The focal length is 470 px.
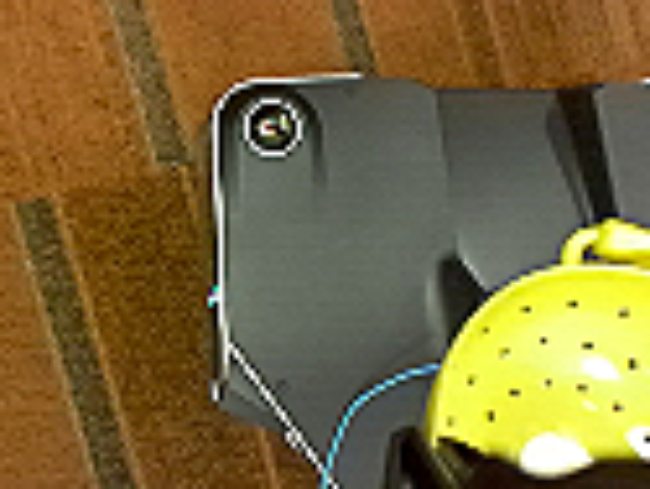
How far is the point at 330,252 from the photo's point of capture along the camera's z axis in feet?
1.440

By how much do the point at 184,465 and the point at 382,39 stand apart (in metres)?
0.721

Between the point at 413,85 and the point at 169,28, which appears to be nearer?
the point at 413,85

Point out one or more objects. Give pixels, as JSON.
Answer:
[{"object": "yellow perforated bowl", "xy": [611, 392]}]

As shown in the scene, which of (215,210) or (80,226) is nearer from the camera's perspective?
(215,210)

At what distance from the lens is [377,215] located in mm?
454

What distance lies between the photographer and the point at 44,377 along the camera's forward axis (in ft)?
2.149

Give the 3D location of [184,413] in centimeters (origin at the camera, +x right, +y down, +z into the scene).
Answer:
(-20.1, 24.3, 68.2)

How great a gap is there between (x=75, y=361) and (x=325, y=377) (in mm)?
427

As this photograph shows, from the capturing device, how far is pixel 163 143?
694mm

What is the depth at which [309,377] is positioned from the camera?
411mm

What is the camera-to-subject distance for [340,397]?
1.366 ft

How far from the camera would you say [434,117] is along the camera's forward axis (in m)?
0.482

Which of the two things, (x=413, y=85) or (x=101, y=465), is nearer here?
(x=413, y=85)

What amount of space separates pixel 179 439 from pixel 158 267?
0.248m

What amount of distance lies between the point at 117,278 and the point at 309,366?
1.271ft

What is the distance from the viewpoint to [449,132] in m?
0.512

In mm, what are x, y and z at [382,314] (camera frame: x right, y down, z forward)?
(51, 62, 416)
